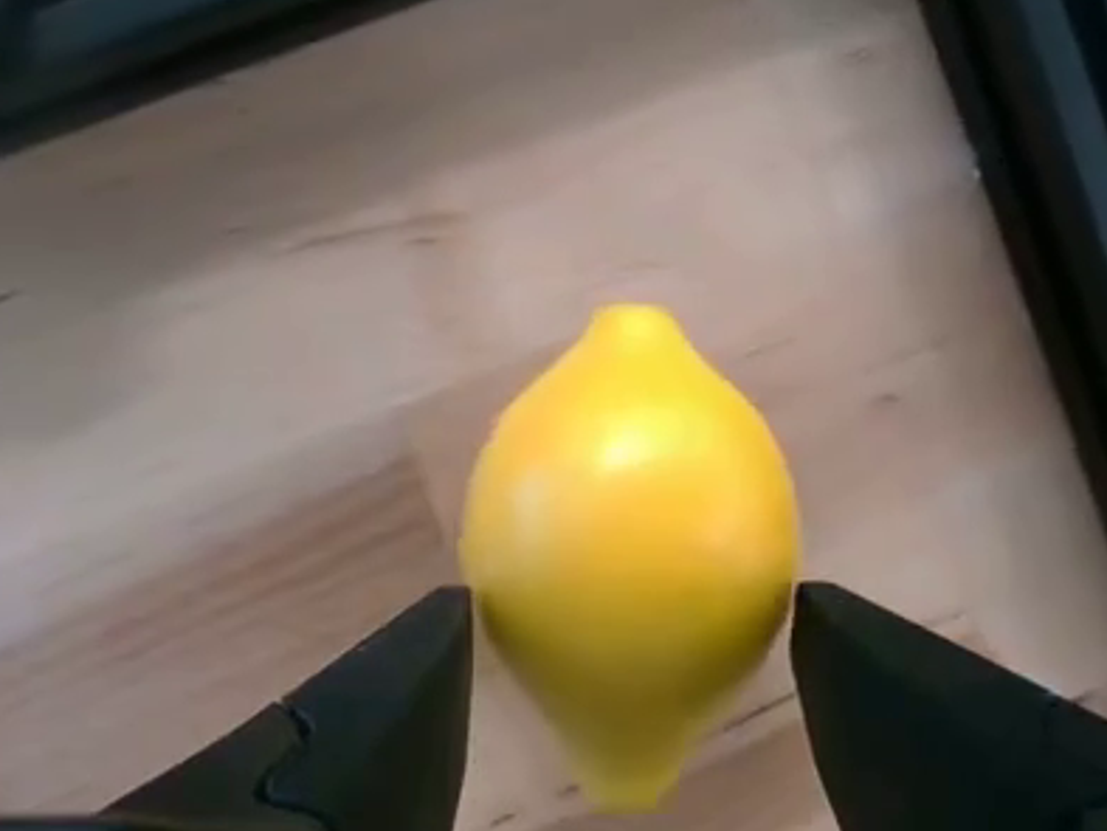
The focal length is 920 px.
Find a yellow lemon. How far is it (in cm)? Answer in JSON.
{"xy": [629, 528], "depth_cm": 10.4}
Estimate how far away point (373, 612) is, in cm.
13.6
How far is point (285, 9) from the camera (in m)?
0.125
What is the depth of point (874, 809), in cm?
8.5
